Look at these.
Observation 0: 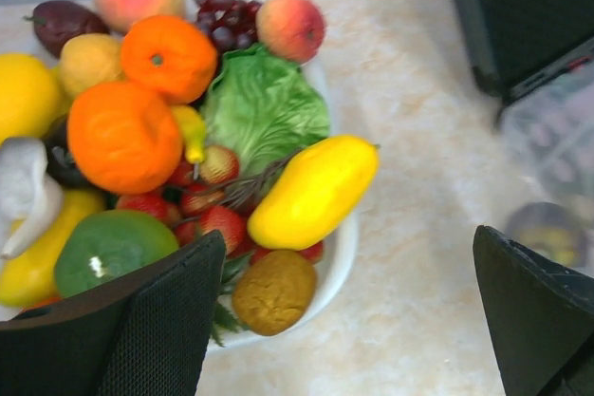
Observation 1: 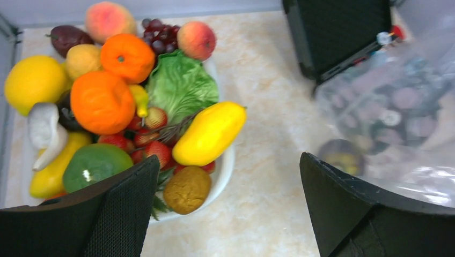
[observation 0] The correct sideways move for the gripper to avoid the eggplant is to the right.
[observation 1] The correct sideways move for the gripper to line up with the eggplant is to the left.
